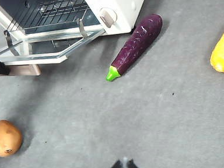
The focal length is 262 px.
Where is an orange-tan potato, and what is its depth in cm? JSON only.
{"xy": [4, 139], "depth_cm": 52.3}
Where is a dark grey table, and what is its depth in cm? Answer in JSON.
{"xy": [180, 128], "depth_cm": 42.4}
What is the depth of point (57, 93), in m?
0.603
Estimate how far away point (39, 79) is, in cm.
66.5
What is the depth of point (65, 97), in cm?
58.5
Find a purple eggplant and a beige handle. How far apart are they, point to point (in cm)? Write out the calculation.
Purple eggplant: pixel (133, 46), depth ≈ 52.5 cm
Beige handle: pixel (23, 70), depth ≈ 54.9 cm
Offset in the image plane ≈ 23.3 cm
Depth offset = 54.9 - 52.5 = 2.4 cm
Distance = sqrt(offset in the image plane^2 + depth offset^2) = sqrt(23.3^2 + 2.4^2) = 23.4 cm
